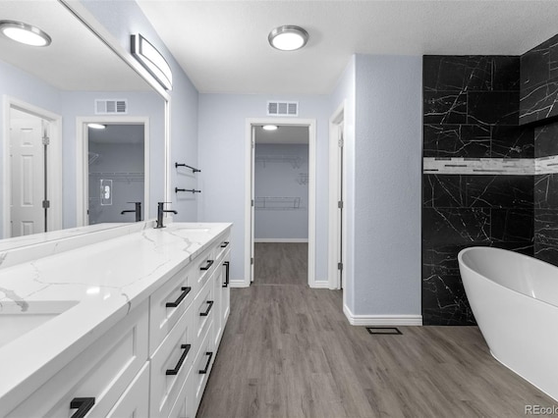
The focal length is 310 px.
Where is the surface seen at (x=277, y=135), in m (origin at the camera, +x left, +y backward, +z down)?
(0.04, -6.53, -1.56)

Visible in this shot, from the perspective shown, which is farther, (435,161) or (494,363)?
(435,161)

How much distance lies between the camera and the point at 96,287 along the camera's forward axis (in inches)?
32.4

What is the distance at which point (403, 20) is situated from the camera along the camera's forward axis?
2182 mm

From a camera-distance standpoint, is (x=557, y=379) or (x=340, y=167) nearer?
(x=557, y=379)

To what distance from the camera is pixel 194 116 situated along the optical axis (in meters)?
3.47

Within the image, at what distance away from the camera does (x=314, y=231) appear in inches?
146

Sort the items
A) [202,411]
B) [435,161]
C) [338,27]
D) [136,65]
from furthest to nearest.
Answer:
[435,161]
[338,27]
[136,65]
[202,411]

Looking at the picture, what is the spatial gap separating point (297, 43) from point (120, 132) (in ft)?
4.93

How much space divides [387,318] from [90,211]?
2430 millimetres

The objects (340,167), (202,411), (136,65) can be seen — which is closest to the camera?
(202,411)

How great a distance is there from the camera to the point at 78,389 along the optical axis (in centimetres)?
58

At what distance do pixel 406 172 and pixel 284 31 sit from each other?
153 cm

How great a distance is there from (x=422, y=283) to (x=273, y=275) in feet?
7.01

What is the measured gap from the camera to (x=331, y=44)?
252cm

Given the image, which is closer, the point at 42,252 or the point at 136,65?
the point at 42,252

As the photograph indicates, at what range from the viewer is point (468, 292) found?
2260 mm

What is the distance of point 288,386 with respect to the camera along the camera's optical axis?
1.81m

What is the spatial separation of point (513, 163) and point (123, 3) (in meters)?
3.25

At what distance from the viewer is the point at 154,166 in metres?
2.24

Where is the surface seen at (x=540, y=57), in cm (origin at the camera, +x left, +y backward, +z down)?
(-214, -254, -124)

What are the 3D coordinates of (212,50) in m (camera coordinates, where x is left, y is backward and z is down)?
(0.57, -2.61, -1.36)

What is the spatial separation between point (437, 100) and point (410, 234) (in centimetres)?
119
